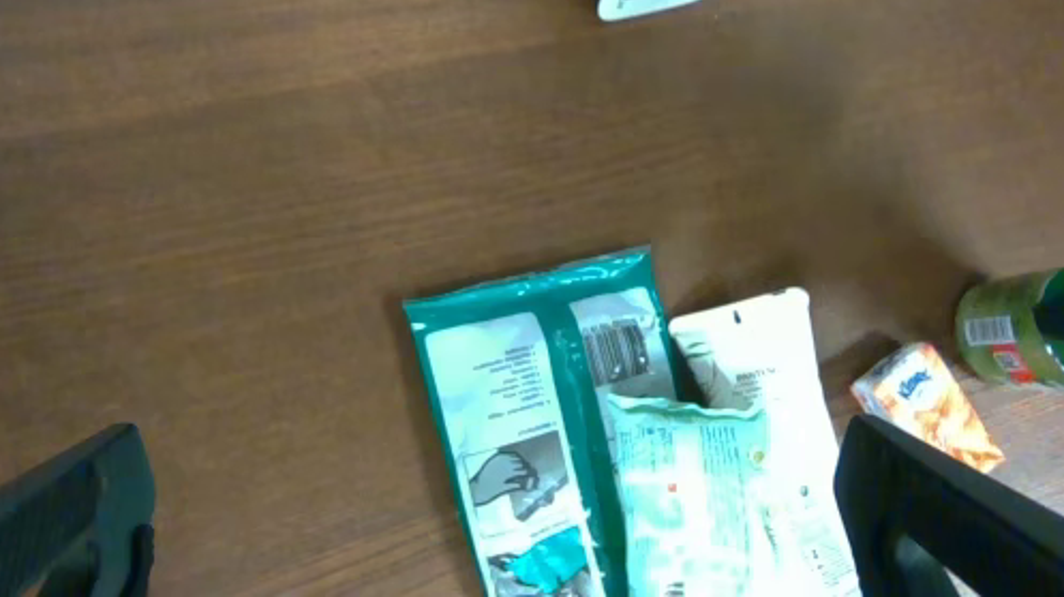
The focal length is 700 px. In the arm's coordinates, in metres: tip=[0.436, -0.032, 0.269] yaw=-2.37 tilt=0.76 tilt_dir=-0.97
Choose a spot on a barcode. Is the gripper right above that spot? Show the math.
Barcode: pixel (617, 354)
Going straight down, the gripper lands at: (408, 430)
Error right in the image ≈ 0.109 m
Error up in the image ≈ 0.040 m
Image right, in the arm's axes = (cos(yaw), sin(yaw)) = (cos(-2.37), sin(-2.37)) = (-0.717, -0.697)
Image up, in the arm's axes = (-sin(yaw), cos(yaw)) = (0.697, -0.717)
Move = error right · image right + error up · image up = 0.109 · (-0.717, -0.697) + 0.040 · (0.697, -0.717) = (-0.050, -0.105) m
Target = tip + move = (0.436, -0.032) + (-0.050, -0.105) = (0.386, -0.137) m
Distance to move = √((-0.050)² + (-0.105)²) = 0.116 m
Lined up (within 0.02 m)? 0.116 ≥ 0.02, so no
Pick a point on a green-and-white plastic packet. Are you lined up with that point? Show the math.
Green-and-white plastic packet: pixel (746, 341)
Going straight down, the gripper lands at: (408, 430)
Error right in the image ≈ 0.178 m
Error up in the image ≈ 0.048 m
Image right, in the arm's axes = (cos(yaw), sin(yaw)) = (cos(-2.37), sin(-2.37)) = (-0.717, -0.697)
Image up, in the arm's axes = (-sin(yaw), cos(yaw)) = (0.697, -0.717)
Move = error right · image right + error up · image up = 0.178 · (-0.717, -0.697) + 0.048 · (0.697, -0.717) = (-0.094, -0.158) m
Target = tip + move = (0.436, -0.032) + (-0.094, -0.158) = (0.342, -0.190) m
Distance to move = √((-0.094)² + (-0.158)²) = 0.184 m
Lined up (within 0.02 m)? 0.184 ≥ 0.02, so no
